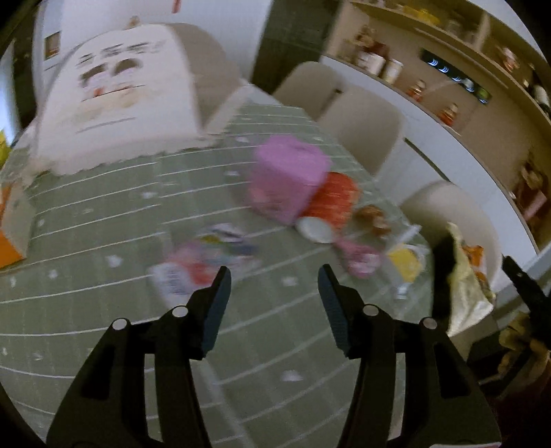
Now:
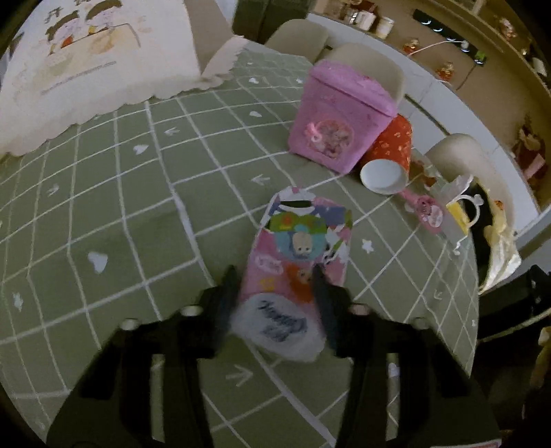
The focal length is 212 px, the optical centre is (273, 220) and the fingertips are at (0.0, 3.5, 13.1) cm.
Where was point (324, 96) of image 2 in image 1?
[261, 170]
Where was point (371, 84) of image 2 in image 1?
[301, 159]
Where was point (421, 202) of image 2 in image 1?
[355, 250]
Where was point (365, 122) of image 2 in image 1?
[291, 190]
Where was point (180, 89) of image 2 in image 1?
[183, 146]
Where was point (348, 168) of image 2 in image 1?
[288, 222]
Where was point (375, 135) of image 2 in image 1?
[302, 199]
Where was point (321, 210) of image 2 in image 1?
[255, 252]
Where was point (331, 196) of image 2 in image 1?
[267, 242]
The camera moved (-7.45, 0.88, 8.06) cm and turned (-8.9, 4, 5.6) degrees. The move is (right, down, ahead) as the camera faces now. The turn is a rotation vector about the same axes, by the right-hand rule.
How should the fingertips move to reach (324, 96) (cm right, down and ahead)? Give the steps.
In image 1: (261, 170)
Lens distortion: too large to triangulate
Depth ≈ 14.1 cm
Right of the camera ≈ 3.9 cm
Down from the camera ≈ -9.6 cm
From the fingertips = (right, down, depth) − fingertips = (3.9, -9.6, 14.1) − (0.0, 3.5, 13.1) = (3.9, -13.1, 1.0) cm
If I closed now, would that point be between the fingertips? no
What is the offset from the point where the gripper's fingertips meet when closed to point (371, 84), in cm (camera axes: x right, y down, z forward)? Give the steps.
In image 1: (301, 159)
Lens distortion: too large to triangulate
Depth ≈ 14.0 cm
Right of the camera ≈ 8.4 cm
Down from the camera ≈ -11.6 cm
From the fingertips = (right, down, depth) − fingertips = (8.4, -11.6, 14.0) − (0.0, 3.5, 13.1) = (8.4, -15.1, 0.9) cm
If I closed now, would that point be between the fingertips? no
